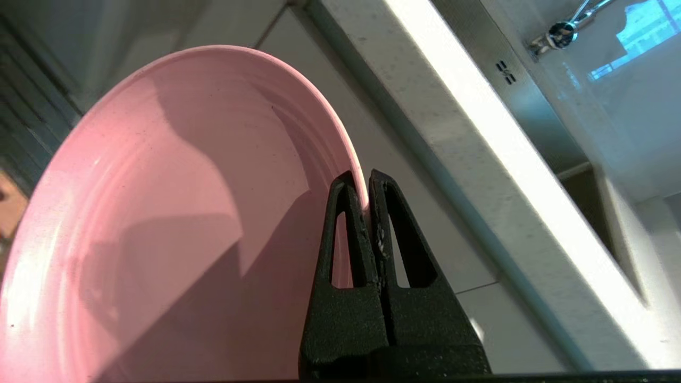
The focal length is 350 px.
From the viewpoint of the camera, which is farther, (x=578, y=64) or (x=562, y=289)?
(x=578, y=64)

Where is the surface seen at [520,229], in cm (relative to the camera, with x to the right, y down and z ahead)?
(15.3, 2.8, 29.4)

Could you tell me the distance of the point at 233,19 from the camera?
12.73 inches

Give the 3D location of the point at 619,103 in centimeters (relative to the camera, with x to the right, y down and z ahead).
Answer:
(56.1, -18.7, 69.2)

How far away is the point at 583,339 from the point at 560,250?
95mm

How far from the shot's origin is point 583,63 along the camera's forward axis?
68.8 centimetres

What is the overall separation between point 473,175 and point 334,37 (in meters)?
0.164

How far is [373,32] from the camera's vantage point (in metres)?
0.265

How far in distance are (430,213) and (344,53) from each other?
170mm

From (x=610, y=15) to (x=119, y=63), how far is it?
82.5 cm

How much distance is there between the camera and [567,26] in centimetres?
68.6

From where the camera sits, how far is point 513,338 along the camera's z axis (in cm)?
35.9

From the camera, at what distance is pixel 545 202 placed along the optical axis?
0.293 m

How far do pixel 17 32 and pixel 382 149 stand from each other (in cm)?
42.4

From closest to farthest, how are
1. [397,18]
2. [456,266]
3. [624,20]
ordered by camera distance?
[397,18] → [456,266] → [624,20]

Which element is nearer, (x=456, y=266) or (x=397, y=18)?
(x=397, y=18)

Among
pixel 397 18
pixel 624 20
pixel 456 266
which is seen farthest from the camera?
pixel 624 20

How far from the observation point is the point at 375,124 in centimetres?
31.9

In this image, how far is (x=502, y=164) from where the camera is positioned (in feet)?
0.905

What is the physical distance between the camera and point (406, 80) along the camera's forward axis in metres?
0.273

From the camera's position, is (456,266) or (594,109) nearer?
(456,266)

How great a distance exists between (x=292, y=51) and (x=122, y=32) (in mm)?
185

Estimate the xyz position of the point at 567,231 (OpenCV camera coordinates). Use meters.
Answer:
(0.198, 0.030, 0.300)
